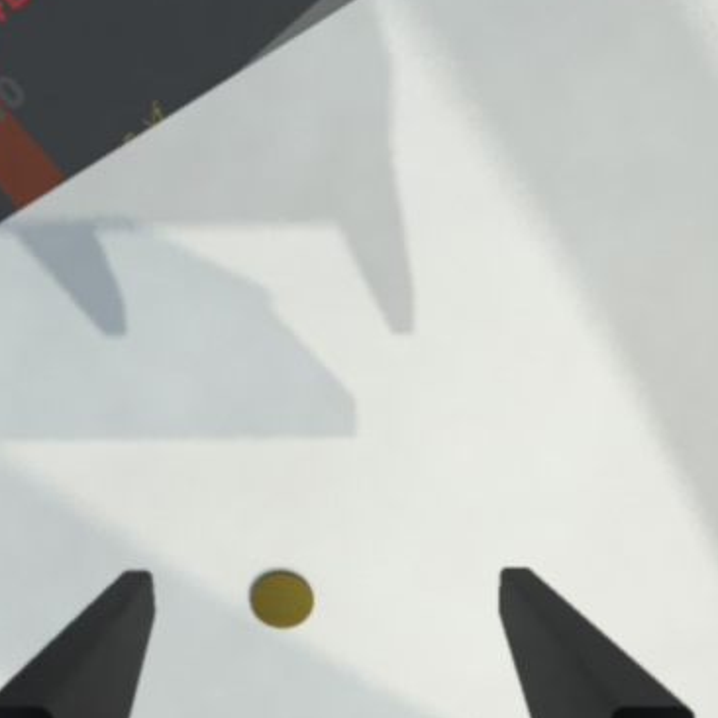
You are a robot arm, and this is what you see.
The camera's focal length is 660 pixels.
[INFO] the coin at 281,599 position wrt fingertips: left by 0.5 inches, then down by 2.0 inches, then forward by 2.6 inches
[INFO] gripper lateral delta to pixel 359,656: right by 0.6 inches
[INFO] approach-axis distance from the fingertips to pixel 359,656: 2.7 inches
